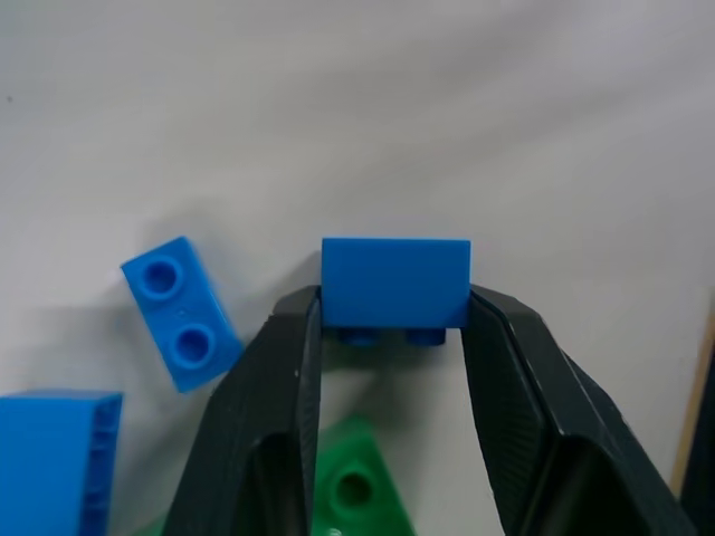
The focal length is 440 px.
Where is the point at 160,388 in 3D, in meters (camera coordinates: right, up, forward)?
(-0.046, -0.028, 0.102)

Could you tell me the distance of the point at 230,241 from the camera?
108 mm

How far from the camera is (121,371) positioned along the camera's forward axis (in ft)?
0.335

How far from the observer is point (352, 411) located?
99 mm

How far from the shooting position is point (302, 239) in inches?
4.20

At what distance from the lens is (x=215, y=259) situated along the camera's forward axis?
0.107 metres

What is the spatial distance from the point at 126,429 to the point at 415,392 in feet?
0.217

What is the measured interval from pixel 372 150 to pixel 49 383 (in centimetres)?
9.5

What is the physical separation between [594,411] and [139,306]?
90 millimetres

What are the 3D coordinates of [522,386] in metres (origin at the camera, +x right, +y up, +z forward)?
(0.025, -0.018, 0.066)

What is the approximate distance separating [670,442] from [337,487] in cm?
8.1

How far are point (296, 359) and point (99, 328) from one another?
0.198 ft

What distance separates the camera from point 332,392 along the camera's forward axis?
0.100 m

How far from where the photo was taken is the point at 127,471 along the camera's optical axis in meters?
0.097

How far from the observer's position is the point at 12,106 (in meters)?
0.113

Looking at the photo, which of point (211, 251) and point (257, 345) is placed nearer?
point (257, 345)

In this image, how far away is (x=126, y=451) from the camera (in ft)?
0.323

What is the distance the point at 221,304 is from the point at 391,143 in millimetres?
58

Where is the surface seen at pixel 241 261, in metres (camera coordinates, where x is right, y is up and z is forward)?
(-0.028, 0.002, 0.107)
